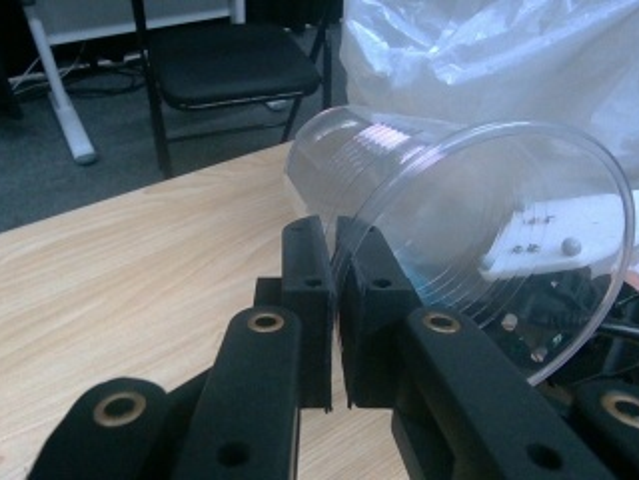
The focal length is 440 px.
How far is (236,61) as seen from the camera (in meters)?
1.024

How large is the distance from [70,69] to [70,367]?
6.314ft

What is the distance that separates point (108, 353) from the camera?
28.8cm

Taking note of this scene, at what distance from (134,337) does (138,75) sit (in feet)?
6.083

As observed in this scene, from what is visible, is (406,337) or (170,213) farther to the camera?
(170,213)

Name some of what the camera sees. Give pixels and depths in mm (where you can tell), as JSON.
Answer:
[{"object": "white stand leg", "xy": [58, 99], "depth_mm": 1490}, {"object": "black chair", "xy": [228, 61], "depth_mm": 1020}, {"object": "clear plastic cup", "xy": [464, 219]}]

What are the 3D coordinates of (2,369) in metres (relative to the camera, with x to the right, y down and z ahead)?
(-0.211, 0.086, 0.271)

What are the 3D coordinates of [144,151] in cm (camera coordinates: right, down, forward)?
(-61.0, -30.9, 146.6)

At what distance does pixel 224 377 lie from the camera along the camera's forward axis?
0.197 ft

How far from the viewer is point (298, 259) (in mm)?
93

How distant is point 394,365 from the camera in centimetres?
8.3

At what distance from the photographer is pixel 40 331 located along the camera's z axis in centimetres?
29.4

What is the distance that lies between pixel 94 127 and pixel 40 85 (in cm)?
40.7

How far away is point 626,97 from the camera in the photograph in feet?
0.570

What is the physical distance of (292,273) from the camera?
87 millimetres

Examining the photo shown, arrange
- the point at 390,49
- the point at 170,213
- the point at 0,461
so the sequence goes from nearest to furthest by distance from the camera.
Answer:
the point at 390,49
the point at 0,461
the point at 170,213

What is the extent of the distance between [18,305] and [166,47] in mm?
924
